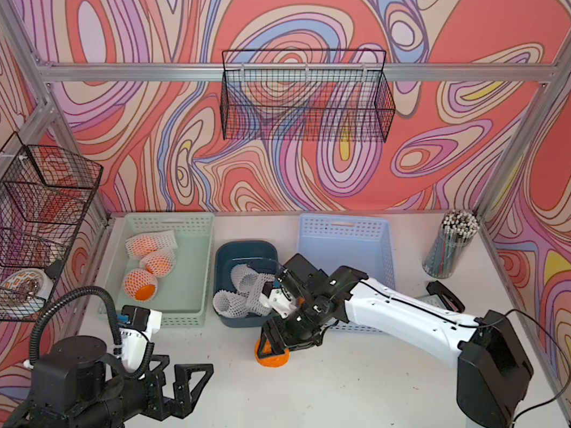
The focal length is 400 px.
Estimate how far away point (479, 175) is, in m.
1.171
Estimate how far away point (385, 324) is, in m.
0.565
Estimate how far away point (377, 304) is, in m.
0.572
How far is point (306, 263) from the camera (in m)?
0.694
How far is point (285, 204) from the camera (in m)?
1.251
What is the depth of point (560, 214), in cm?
91.7
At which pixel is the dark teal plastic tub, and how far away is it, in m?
(260, 255), 1.075 m
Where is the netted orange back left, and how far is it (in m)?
(138, 245), 1.066 m
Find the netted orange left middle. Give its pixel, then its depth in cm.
(141, 286), 97.5 cm
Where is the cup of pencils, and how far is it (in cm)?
(440, 261), 102.2 cm
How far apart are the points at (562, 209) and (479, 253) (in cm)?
26.0
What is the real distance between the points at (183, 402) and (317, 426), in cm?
42.2
